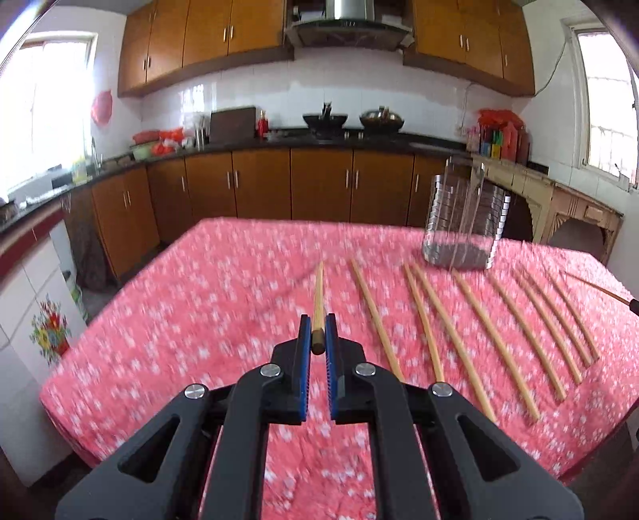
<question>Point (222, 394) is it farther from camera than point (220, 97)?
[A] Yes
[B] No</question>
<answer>B</answer>
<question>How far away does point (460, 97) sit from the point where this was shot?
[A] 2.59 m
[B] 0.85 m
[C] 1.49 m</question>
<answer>C</answer>
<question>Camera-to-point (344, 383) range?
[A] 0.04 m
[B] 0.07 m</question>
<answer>B</answer>
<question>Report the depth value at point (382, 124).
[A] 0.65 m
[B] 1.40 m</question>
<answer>B</answer>
